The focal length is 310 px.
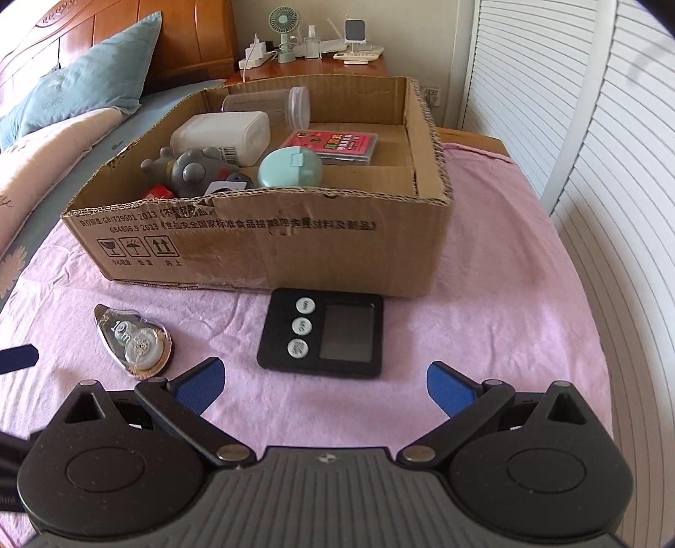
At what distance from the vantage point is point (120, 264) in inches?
7.66

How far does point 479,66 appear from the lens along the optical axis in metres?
0.79

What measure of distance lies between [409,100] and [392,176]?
12.7cm

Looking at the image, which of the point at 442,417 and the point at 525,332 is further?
the point at 525,332

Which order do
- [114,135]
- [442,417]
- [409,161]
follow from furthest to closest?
[114,135]
[409,161]
[442,417]

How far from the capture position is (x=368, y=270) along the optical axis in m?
0.17

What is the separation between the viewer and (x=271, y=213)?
14.5 cm

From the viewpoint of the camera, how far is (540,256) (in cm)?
20.5

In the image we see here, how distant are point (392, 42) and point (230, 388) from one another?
4.084 ft

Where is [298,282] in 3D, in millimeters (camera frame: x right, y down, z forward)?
(-17, -4, 187)

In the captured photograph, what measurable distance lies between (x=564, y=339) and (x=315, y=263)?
0.17 metres

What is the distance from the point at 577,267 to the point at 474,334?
15.52 inches

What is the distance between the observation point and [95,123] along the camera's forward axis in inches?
23.77

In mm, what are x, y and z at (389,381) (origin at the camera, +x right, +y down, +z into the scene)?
(33, 50, 163)

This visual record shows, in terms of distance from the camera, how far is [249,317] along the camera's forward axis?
0.634 ft

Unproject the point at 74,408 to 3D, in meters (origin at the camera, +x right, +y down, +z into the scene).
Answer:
(-0.071, 0.034, 0.062)

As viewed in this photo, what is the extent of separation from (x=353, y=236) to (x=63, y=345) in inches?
9.35

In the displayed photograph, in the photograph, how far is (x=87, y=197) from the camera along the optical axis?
7.09 inches

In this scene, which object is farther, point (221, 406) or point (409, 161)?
point (409, 161)

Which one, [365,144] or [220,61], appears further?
[220,61]

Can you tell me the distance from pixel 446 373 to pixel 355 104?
0.31 meters

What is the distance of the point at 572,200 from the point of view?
400 mm

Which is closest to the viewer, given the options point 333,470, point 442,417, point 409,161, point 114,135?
point 333,470
